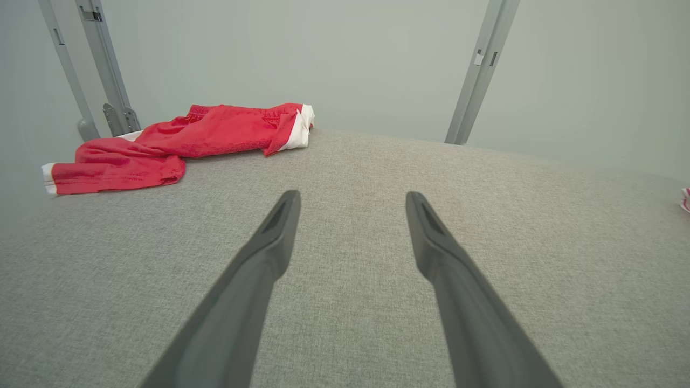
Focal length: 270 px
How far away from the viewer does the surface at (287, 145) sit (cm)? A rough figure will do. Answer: roughly 36 cm
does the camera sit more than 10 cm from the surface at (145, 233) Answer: yep
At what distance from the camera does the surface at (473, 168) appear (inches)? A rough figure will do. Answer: roughly 15 in
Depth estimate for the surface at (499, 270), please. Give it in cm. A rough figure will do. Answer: roughly 23 cm
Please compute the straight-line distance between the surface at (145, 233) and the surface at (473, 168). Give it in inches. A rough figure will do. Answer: roughly 16 in
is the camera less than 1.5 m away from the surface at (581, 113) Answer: yep
